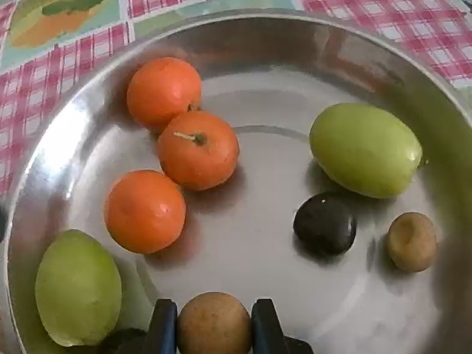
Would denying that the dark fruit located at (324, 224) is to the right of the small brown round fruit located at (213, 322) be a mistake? Yes.
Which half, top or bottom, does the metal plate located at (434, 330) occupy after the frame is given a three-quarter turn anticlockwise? Bottom.
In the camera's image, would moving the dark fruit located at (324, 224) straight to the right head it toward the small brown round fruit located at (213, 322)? No.
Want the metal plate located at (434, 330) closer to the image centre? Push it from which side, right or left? Right.
